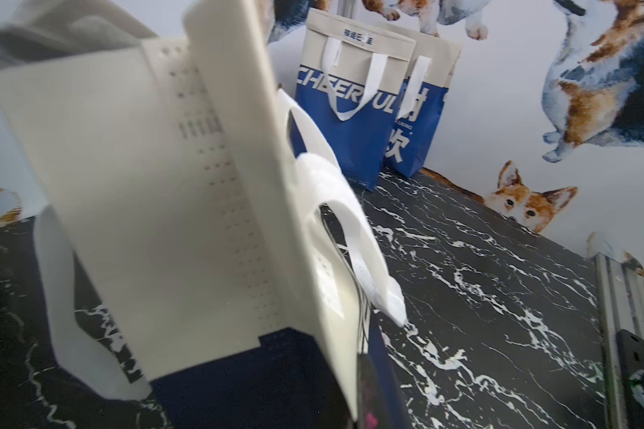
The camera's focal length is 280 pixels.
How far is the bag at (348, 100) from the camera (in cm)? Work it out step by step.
True span: about 18.4 cm
Opposite edges: (296, 86), (395, 114)
Span in the image = sqrt((395 - 296)^2 + (114 - 86)^2) = 103 px
Depth = focal length * true span / span in the image = 280 * 18.4 / 103 = 50.0 cm
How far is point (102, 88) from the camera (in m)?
0.063
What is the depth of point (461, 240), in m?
0.517
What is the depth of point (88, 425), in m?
0.219
